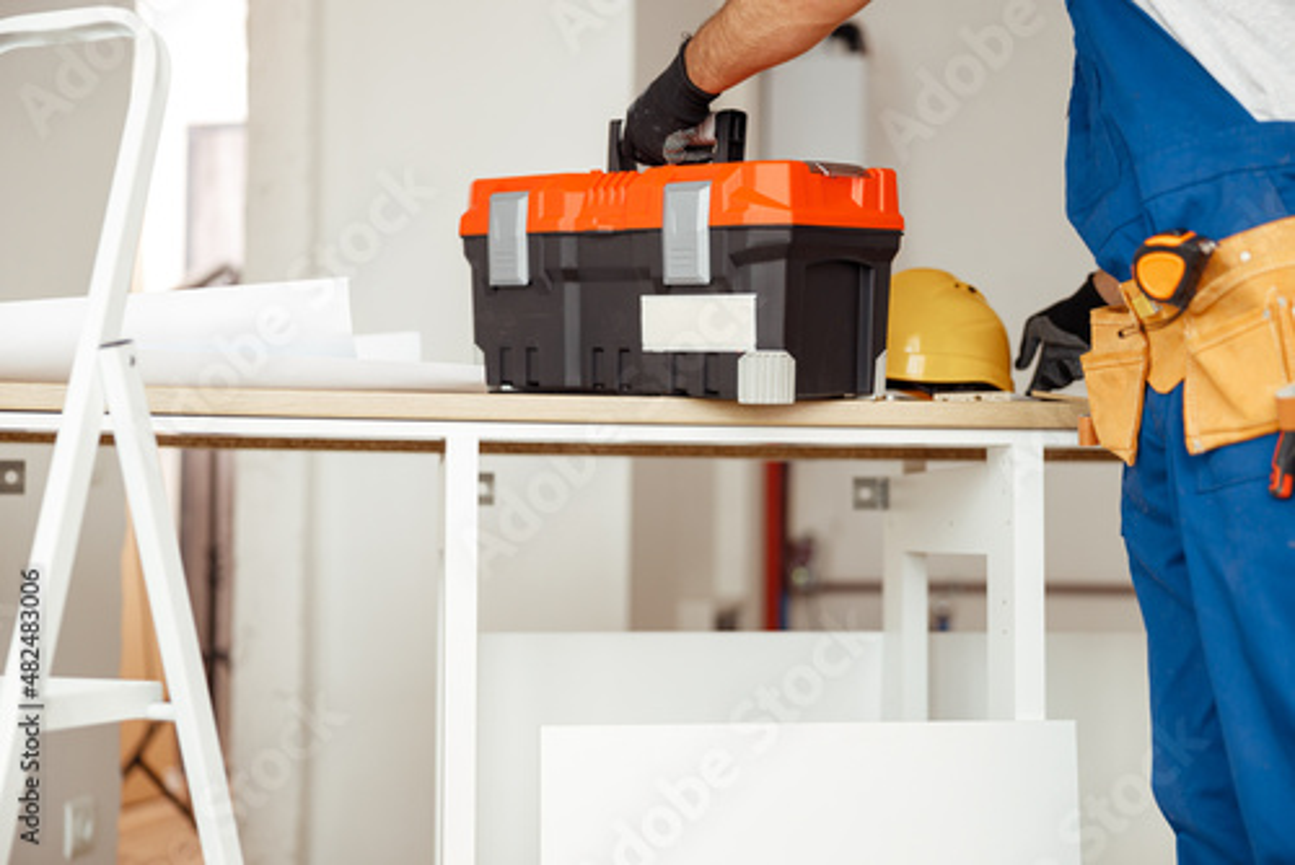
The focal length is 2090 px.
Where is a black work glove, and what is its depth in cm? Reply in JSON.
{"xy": [666, 120], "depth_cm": 227.8}
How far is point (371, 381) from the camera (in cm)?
217.7
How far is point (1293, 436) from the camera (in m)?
1.77
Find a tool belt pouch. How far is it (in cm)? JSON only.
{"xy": [1117, 379], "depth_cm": 203.1}
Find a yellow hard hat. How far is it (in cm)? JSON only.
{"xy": [946, 332], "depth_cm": 243.9}
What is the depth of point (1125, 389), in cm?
201.5
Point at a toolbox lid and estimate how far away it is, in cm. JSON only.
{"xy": [729, 198], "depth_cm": 211.5}
